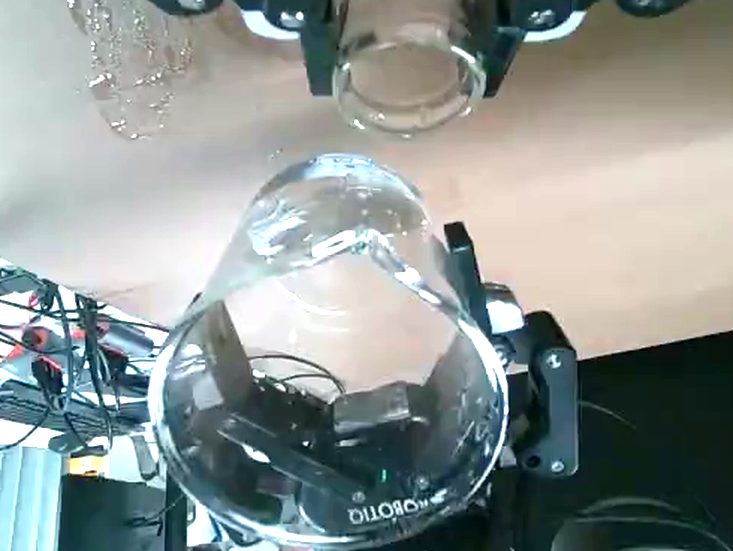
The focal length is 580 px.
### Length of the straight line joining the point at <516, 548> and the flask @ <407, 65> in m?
That's roughly 0.189 m.

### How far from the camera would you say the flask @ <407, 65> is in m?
Approximately 0.155 m.

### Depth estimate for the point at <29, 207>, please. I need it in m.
The point at <29, 207> sits about 0.456 m away.

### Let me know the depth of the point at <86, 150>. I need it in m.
I'd say 0.401 m.

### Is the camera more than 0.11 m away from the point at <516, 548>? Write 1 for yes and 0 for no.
1

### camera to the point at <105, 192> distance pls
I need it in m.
About 0.452 m.

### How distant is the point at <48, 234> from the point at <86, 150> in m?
roughly 0.135 m

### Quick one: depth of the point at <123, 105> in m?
The camera is 0.365 m from the point at <123, 105>.

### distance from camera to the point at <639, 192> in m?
Depth: 0.565 m.

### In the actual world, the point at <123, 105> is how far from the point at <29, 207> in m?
Straight line: 0.155 m.

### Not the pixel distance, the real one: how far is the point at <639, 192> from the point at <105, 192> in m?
About 0.487 m.

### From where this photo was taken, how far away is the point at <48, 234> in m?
The point at <48, 234> sits about 0.498 m away.

